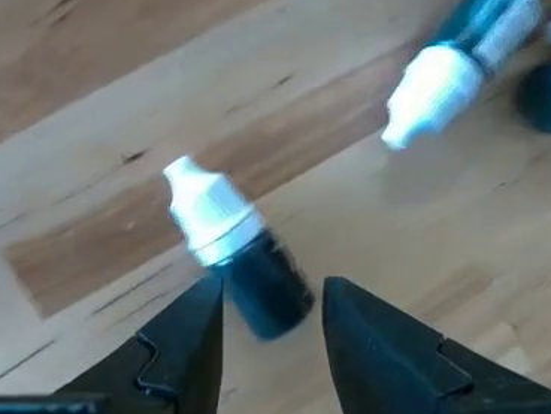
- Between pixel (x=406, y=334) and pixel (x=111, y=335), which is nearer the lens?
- Pixel (x=406, y=334).
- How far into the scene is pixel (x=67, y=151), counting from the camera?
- 4.6in.
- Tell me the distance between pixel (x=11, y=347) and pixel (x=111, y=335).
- 1.0in.
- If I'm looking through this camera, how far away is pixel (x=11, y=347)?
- 4.6in.
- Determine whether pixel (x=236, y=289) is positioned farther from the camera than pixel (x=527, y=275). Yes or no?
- No.
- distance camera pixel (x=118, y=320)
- 4.8in.
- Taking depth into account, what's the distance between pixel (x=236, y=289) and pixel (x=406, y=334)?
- 2.0in.
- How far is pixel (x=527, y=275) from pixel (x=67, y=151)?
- 5.3in.
